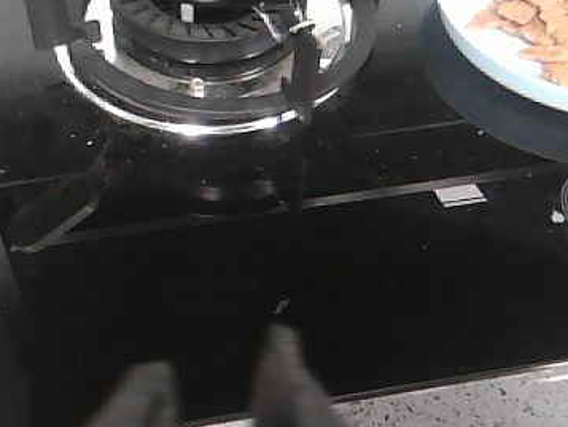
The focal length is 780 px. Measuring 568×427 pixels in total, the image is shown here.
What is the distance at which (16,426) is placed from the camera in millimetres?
295

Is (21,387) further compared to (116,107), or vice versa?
(116,107)

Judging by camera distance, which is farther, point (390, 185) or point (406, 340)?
point (390, 185)

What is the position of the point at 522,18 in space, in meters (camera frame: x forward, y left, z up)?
(0.456, -0.133, 0.109)

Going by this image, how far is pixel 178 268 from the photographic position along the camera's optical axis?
1.139ft

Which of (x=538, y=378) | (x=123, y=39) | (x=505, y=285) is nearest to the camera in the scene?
(x=538, y=378)

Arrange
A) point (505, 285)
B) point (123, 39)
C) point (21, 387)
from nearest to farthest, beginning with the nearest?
1. point (21, 387)
2. point (505, 285)
3. point (123, 39)

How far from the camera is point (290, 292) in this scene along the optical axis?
34.2 centimetres

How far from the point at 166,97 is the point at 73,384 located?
157 millimetres

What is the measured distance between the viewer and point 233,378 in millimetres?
314

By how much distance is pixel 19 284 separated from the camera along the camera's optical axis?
1.105ft

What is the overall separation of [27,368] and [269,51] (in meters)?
0.202

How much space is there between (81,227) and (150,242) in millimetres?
34

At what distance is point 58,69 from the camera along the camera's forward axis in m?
0.428

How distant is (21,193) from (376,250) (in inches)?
6.74

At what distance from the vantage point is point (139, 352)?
1.046 feet

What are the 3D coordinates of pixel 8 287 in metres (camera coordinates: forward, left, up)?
(0.335, 0.121, -0.032)

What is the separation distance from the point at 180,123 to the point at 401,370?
167 millimetres

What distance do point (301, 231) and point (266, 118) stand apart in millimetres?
72

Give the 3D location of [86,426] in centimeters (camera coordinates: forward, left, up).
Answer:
(28.4, 7.3, -7.9)

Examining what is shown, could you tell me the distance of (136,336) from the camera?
32.3 centimetres

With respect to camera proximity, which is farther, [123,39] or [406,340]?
[123,39]

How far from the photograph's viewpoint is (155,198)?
372 mm
